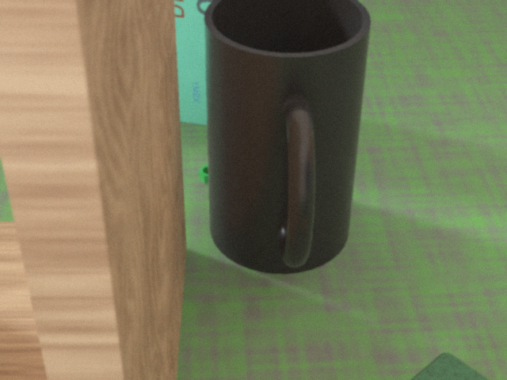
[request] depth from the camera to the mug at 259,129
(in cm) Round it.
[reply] 34 centimetres from the camera.
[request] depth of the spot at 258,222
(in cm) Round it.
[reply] 37 centimetres from the camera.
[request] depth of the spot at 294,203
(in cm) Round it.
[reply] 31 centimetres from the camera.
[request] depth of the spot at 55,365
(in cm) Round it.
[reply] 18 centimetres from the camera.
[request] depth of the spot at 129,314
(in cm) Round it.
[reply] 19 centimetres from the camera.
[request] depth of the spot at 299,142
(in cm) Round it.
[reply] 31 centimetres from the camera.
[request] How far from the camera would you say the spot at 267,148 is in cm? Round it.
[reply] I'd say 34 centimetres.
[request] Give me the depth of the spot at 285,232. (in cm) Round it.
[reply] Estimated at 36 centimetres.
